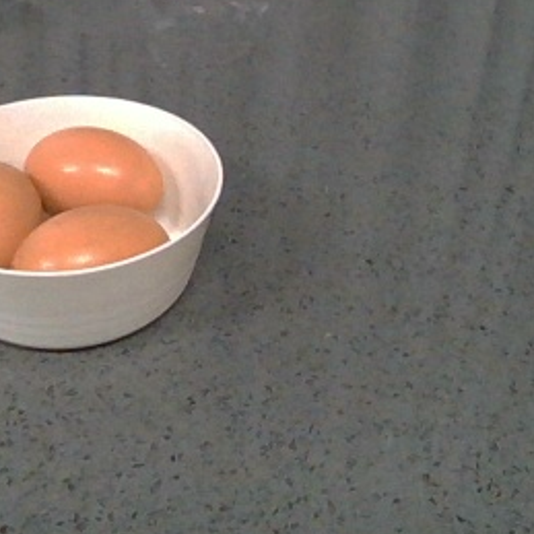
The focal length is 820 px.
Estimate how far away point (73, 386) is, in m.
0.272
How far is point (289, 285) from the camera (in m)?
0.315
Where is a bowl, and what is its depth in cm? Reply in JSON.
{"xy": [85, 308], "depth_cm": 26.3}
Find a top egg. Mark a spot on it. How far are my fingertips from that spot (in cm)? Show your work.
Where the fingertips would meet: pixel (213, 332), depth ≈ 10.0 cm
Top egg: pixel (79, 168), depth ≈ 31.5 cm
Forward = object depth − fingertip depth = 31.5 − 10.0 = 21.5 cm
Right of the fingertips ≈ -3.4 cm
Down from the fingertips ≈ -1.5 cm
Total distance = √(forward² + right² + down²) = √(21.5² + (-3.4)² + (-1.5)²) = 21.8 cm
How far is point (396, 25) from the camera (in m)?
0.538
